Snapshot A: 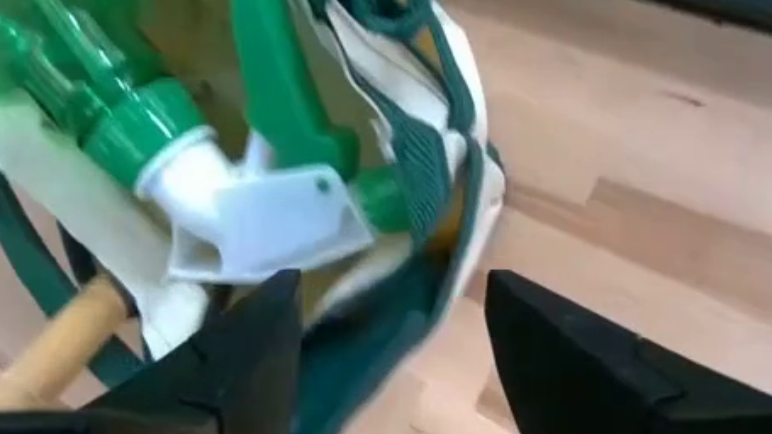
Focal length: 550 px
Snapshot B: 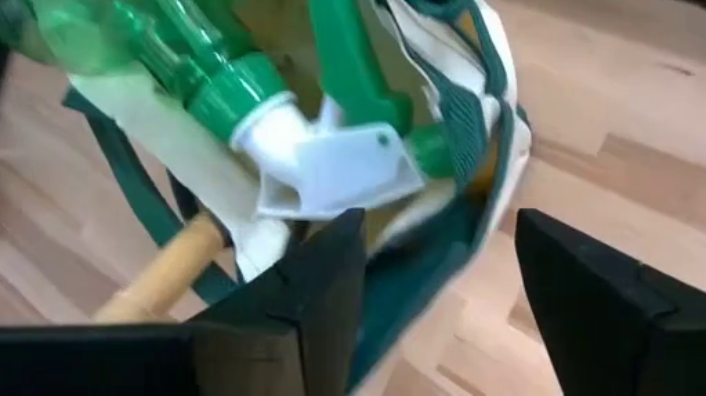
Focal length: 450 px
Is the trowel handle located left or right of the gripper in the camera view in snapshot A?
left
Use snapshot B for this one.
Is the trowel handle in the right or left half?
left
